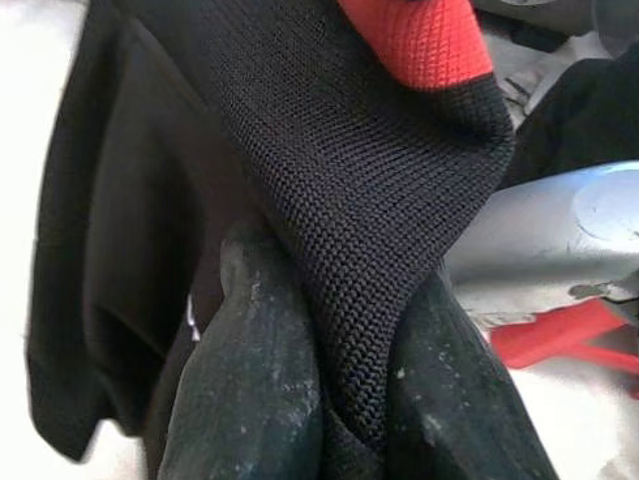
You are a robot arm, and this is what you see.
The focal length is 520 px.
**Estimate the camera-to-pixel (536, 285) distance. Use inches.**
14.0 in

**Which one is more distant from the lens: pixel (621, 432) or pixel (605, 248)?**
pixel (621, 432)

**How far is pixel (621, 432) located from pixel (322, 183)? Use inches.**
44.9 in

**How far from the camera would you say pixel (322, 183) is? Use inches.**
2.7 in

